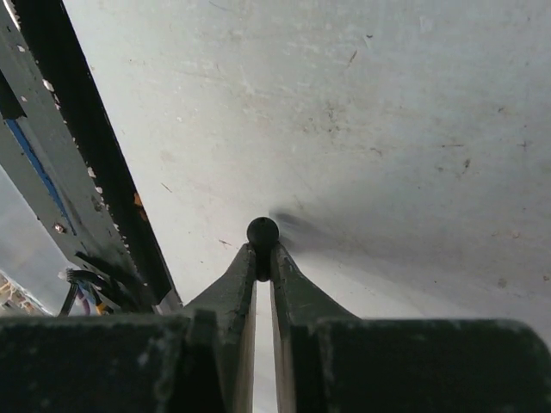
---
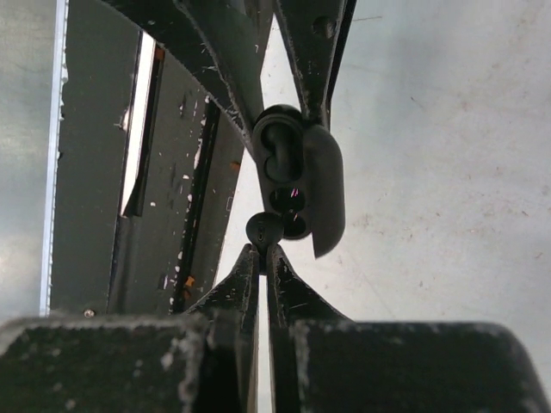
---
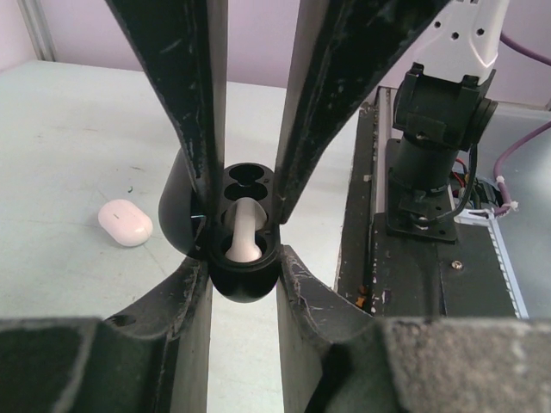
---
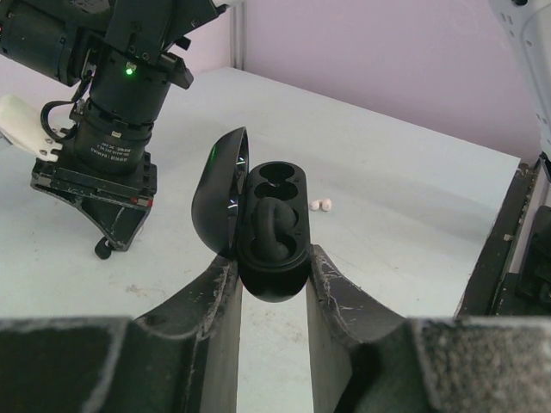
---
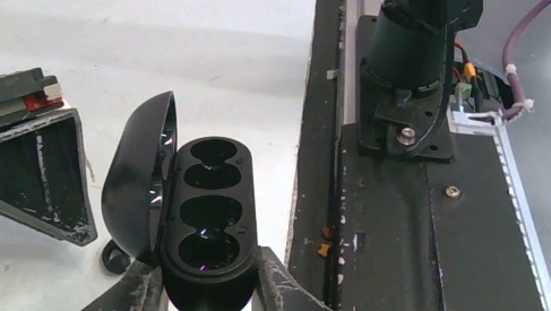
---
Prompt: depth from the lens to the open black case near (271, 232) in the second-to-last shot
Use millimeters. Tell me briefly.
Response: 119 mm, roughly.

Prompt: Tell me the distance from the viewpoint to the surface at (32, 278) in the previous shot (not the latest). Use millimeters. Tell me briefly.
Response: Somewhere near 371 mm.

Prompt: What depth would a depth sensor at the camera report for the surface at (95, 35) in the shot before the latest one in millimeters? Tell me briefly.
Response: 274 mm.

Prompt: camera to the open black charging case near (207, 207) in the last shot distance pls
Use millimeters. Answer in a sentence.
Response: The open black charging case near (207, 207) in the last shot sits about 134 mm away.

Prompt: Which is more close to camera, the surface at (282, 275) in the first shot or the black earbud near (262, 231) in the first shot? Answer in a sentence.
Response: It's the surface at (282, 275) in the first shot.

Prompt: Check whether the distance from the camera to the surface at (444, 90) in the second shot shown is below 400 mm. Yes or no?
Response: Yes

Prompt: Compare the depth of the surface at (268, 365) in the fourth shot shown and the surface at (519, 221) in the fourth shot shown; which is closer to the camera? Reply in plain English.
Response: Looks like the surface at (268, 365) in the fourth shot shown.

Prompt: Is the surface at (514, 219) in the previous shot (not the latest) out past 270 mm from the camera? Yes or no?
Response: Yes

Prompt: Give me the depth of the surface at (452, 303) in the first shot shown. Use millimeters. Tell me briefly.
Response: 131 mm or so.

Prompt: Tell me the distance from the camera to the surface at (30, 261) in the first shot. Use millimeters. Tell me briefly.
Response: Maybe 488 mm.

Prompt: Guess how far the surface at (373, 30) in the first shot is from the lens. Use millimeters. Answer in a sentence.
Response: I'd say 86 mm.

